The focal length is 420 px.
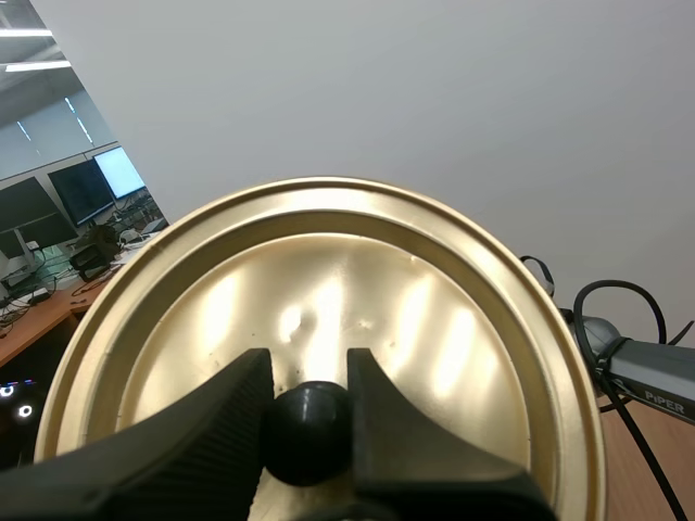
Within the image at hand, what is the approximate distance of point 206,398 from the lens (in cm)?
9.0

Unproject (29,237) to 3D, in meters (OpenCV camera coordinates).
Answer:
(-2.100, -0.144, 2.697)

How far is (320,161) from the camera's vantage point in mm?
558

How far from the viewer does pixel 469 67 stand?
18.37 inches

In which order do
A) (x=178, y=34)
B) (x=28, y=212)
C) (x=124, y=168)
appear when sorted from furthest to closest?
(x=124, y=168)
(x=28, y=212)
(x=178, y=34)

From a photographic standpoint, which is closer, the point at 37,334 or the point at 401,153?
the point at 401,153

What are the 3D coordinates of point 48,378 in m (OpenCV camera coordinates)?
(-1.567, 0.607, 2.133)

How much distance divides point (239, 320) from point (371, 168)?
0.426m

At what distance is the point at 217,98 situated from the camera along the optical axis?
1.787 ft

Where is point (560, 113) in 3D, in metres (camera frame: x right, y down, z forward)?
(0.229, -0.163, 0.467)

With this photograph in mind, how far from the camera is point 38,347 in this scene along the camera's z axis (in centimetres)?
208.9

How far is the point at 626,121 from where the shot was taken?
45.7 centimetres

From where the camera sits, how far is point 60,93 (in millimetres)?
3378

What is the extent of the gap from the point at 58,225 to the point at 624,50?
10.400 feet

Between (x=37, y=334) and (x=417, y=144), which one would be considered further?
(x=37, y=334)

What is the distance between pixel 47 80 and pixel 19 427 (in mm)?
2661

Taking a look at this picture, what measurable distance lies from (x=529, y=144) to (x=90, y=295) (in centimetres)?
232.0

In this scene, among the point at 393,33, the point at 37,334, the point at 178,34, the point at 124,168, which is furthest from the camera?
the point at 124,168

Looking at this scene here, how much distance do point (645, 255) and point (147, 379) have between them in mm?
580

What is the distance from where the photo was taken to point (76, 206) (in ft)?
9.480

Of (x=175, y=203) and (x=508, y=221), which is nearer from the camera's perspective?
(x=508, y=221)

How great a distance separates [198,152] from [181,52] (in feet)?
0.418

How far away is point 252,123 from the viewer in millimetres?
552
